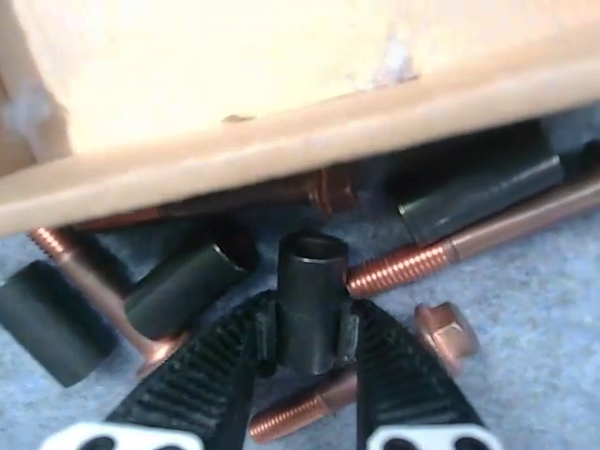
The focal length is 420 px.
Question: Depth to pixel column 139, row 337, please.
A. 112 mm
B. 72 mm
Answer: A

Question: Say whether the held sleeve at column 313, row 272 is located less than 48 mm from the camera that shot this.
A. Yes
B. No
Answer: B

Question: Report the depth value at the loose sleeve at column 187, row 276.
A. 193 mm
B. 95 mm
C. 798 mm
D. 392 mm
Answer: B

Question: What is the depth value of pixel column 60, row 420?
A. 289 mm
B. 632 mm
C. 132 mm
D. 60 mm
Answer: C

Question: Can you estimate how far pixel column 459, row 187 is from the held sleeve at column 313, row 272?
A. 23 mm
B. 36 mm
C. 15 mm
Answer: B

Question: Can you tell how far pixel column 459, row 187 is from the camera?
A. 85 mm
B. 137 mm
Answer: A

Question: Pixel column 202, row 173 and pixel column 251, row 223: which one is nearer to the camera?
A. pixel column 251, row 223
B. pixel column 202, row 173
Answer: B

